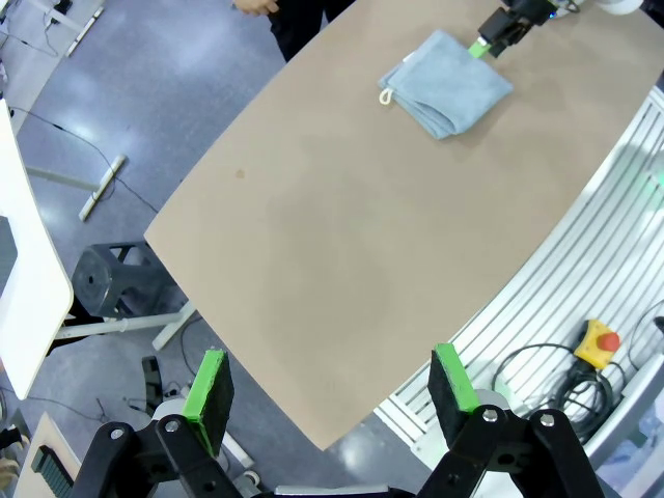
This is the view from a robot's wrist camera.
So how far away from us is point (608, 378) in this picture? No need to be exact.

Approx. 63 cm

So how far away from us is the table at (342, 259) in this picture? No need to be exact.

Approx. 66 cm

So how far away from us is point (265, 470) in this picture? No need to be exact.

Approx. 160 cm

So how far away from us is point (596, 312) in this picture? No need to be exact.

Approx. 65 cm

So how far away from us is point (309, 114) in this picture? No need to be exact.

Approx. 69 cm

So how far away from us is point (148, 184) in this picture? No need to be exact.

Approx. 187 cm

